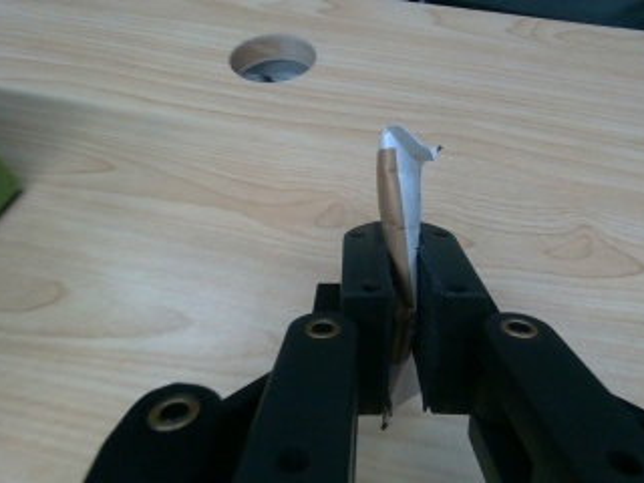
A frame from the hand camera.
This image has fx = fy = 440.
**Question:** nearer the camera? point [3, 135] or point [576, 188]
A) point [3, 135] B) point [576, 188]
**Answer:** B)

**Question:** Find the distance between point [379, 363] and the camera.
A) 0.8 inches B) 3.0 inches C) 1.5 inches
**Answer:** B)

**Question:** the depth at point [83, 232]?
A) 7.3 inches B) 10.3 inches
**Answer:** A)

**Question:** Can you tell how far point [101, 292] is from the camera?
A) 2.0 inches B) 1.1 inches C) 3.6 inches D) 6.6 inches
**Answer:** D)

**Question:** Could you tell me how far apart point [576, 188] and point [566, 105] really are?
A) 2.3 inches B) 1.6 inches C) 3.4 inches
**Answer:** A)

